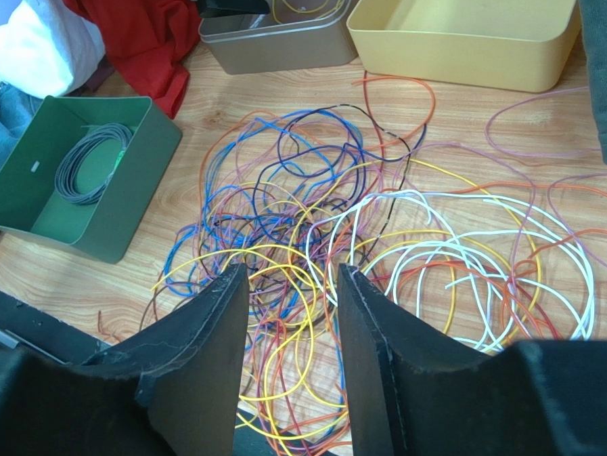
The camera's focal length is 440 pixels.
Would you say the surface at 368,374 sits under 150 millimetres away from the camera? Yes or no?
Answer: yes
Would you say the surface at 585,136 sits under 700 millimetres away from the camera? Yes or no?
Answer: yes
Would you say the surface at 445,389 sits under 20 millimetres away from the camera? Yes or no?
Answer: no
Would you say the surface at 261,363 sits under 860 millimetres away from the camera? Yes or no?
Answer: yes
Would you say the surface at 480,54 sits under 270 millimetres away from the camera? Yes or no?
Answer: no
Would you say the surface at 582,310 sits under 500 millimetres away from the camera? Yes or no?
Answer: yes
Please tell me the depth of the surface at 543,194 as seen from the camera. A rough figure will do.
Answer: 326 millimetres
